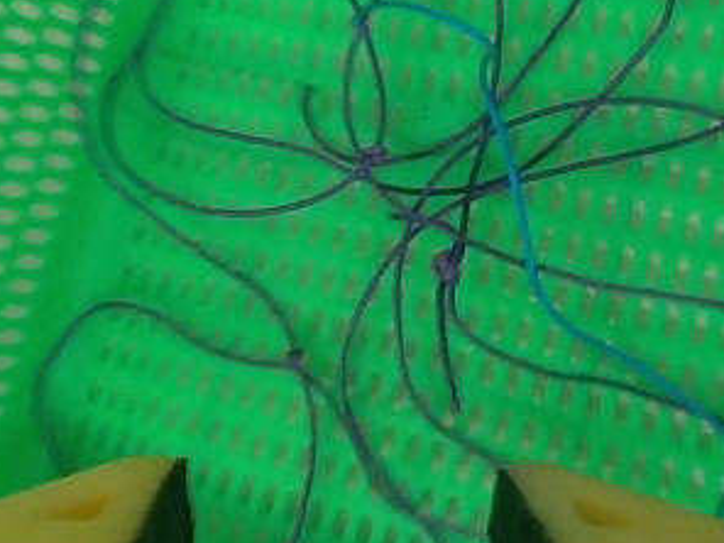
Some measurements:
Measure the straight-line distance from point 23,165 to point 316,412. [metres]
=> 0.103 metres
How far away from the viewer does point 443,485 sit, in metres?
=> 0.247 metres
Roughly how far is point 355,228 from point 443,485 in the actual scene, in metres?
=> 0.069 metres
